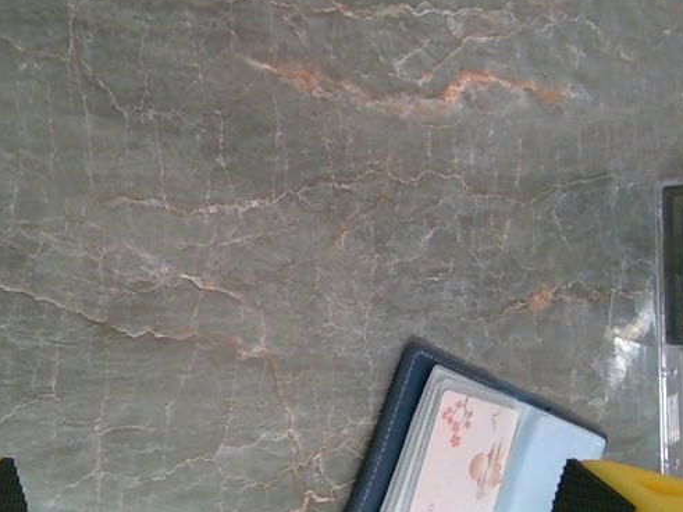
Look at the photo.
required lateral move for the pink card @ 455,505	right
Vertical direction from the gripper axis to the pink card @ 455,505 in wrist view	down
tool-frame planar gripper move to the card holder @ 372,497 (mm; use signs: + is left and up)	(-35, -107)
